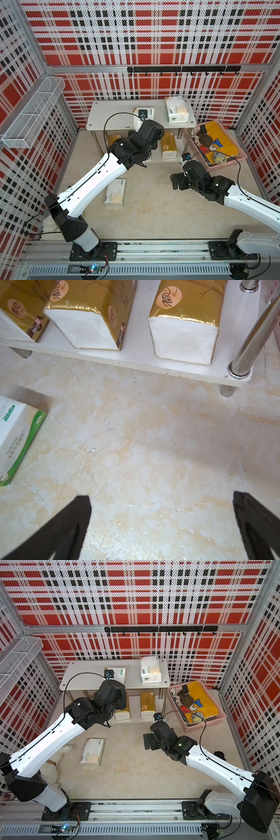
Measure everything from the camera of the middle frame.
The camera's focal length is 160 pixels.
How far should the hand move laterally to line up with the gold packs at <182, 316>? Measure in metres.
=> Right by 0.023 metres
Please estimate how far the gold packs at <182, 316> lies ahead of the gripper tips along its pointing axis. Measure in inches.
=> 5.7 inches
